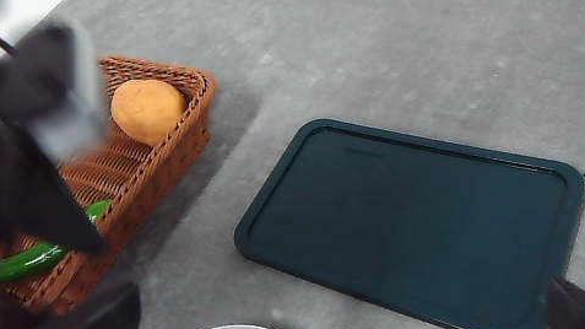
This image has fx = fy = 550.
Does the end effector need a leftward or rightward shift to align with the dark tray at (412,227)?
Right
What is the depth gap between the gripper fingertips and the dark tray, along the approach direction only?
30.3 cm
